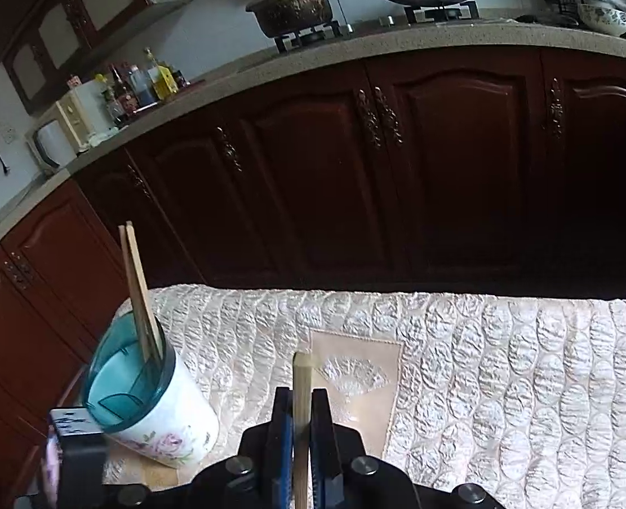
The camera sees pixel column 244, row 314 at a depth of 0.41m.
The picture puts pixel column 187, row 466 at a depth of 0.30m.
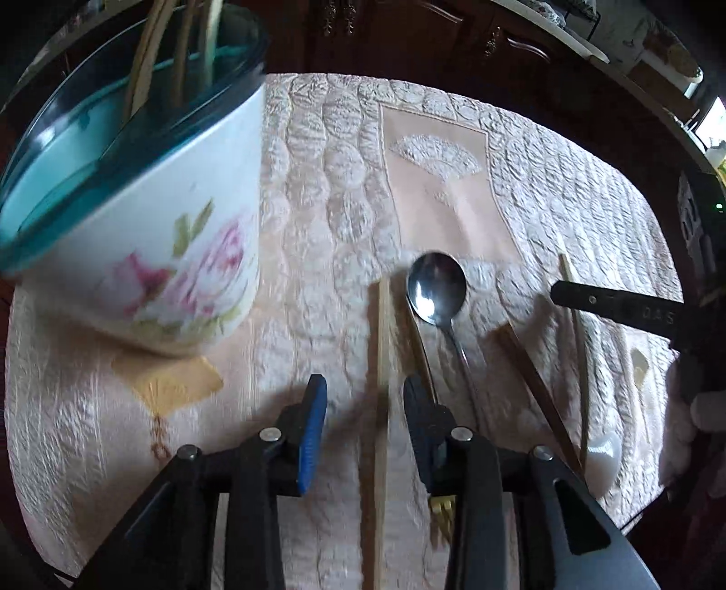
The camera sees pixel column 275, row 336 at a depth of 0.14m.
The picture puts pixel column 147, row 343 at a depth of 0.09m.
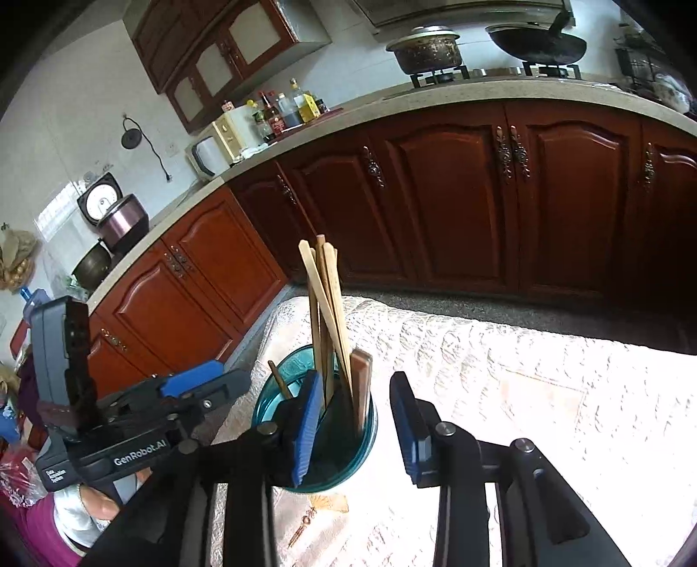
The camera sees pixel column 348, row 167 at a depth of 0.79m.
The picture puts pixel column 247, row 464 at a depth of 0.07m.
